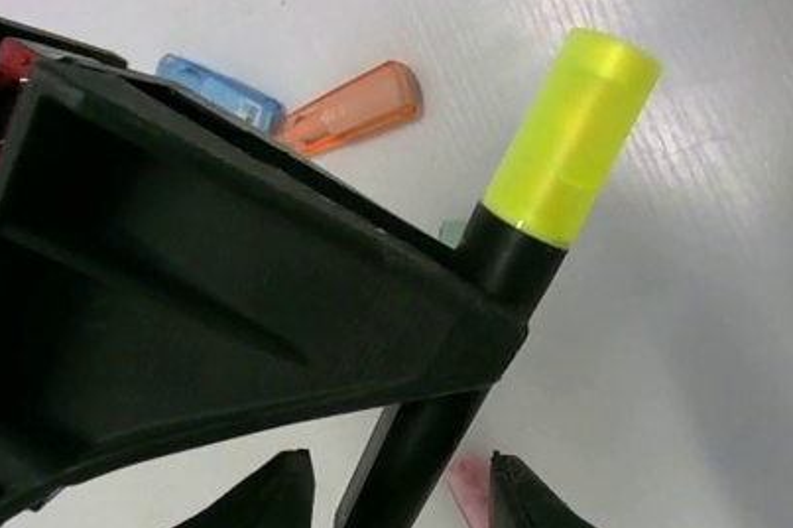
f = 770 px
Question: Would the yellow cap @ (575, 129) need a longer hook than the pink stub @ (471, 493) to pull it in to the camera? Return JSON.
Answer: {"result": "no"}

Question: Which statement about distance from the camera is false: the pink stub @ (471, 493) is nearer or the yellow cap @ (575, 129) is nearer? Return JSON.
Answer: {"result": "the pink stub is nearer"}

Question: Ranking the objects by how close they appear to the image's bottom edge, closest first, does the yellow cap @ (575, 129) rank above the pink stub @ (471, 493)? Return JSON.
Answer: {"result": "no"}

